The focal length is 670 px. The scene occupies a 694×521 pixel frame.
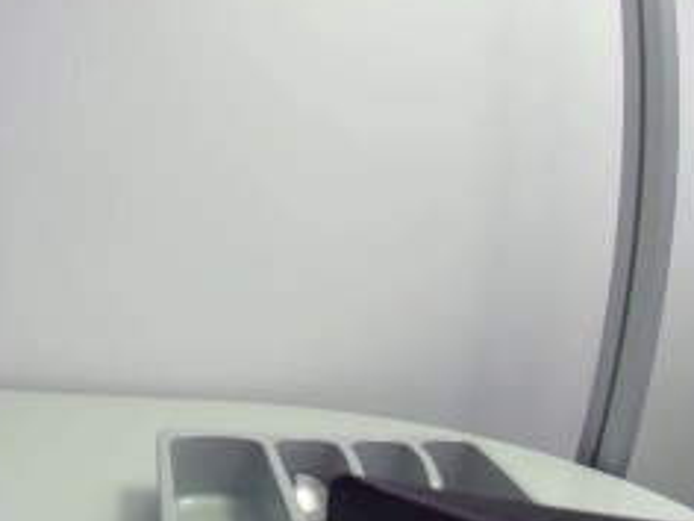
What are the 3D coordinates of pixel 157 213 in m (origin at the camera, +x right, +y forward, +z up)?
(-0.219, 0.758, 0.056)

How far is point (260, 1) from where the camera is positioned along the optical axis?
76.8 cm

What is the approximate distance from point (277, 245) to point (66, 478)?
39.1 centimetres

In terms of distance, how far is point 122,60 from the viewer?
0.722 meters

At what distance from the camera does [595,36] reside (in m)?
0.939

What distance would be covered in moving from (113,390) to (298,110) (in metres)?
0.409

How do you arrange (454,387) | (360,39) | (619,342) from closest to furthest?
(619,342), (360,39), (454,387)

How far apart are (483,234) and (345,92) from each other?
0.264m

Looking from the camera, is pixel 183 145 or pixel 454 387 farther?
pixel 454 387

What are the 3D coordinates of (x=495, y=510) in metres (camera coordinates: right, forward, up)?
(0.019, 0.075, -0.028)

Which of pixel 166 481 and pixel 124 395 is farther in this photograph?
pixel 124 395

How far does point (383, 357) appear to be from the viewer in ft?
2.870

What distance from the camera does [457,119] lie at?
87.1cm

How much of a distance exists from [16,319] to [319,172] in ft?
1.337

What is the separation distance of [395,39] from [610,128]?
1.224ft

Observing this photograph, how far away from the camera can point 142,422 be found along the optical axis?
2.201 feet

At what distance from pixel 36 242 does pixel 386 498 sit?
72.6 centimetres

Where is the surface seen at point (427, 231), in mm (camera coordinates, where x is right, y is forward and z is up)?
(107, 873, 39)

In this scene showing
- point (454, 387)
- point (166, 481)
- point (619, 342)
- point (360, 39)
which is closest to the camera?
point (166, 481)

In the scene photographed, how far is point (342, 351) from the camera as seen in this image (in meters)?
0.854

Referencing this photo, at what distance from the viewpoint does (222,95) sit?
766 mm

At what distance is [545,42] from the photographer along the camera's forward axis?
90.8cm

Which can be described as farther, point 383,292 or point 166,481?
point 383,292
